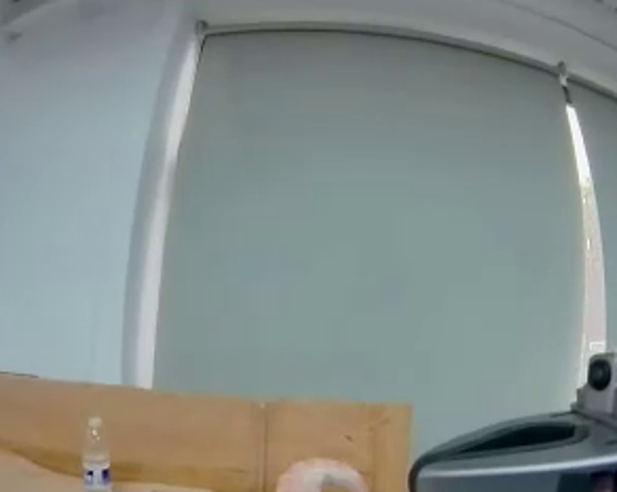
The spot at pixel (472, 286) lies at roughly 1139 mm from the camera.
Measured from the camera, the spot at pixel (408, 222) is 1207 mm away.
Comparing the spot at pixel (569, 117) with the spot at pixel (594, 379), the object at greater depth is the spot at pixel (569, 117).
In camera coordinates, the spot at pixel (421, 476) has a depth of 115 mm.
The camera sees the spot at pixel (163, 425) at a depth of 747 mm.
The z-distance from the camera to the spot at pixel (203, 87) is 1418 mm.
